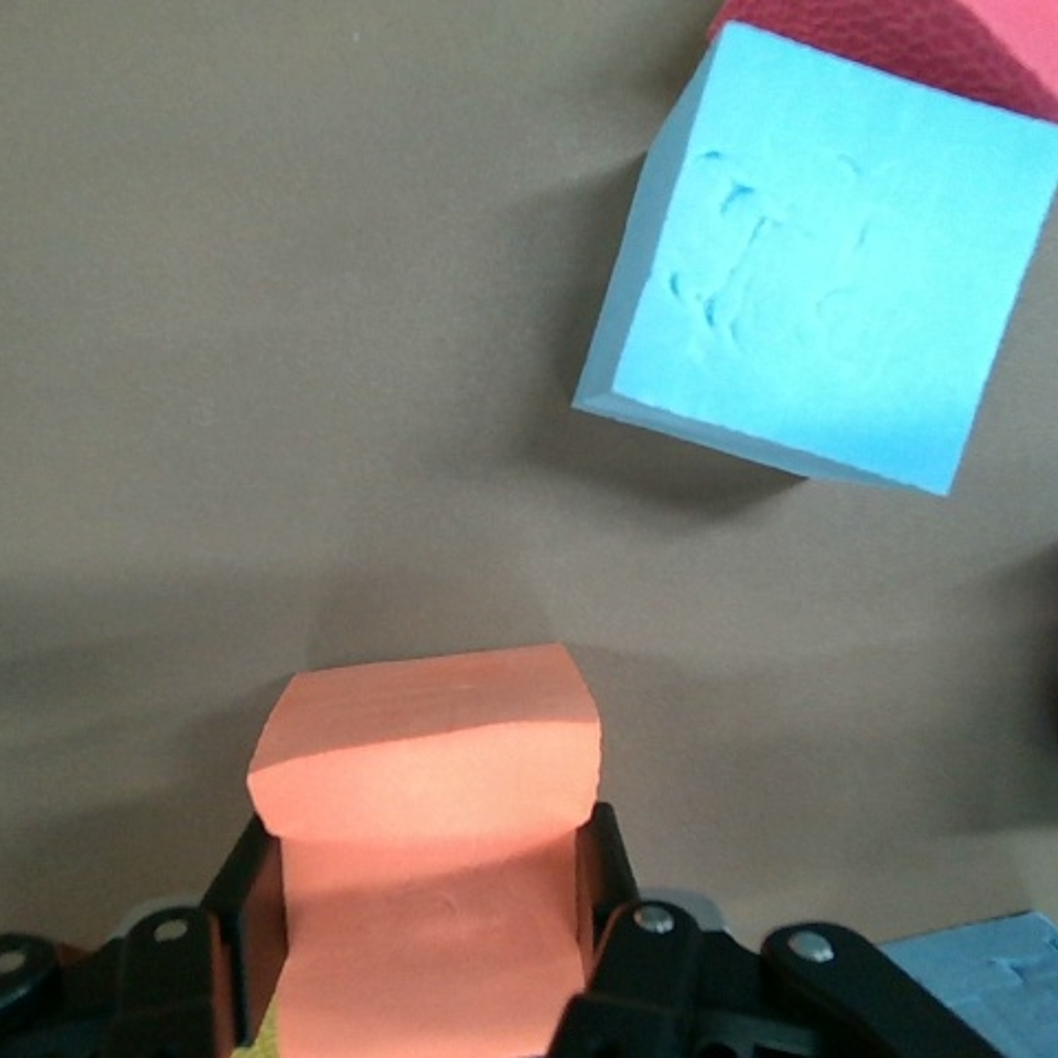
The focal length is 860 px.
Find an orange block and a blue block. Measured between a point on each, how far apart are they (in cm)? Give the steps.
Orange block: at (424, 792), depth: about 13.9 cm
Blue block: at (834, 221), depth: about 13.6 cm
Gap across the image: about 11.4 cm
Depth gap = 13.9 - 13.6 = 0.3 cm
Straight-line distance = sqrt(gap across the image^2 + depth gap^2) = sqrt(11.4^2 + 0.3^2) = 11.4 cm
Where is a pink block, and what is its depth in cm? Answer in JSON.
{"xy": [1045, 60], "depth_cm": 13.3}
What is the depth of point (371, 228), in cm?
19.2
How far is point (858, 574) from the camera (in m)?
0.201
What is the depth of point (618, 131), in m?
0.190
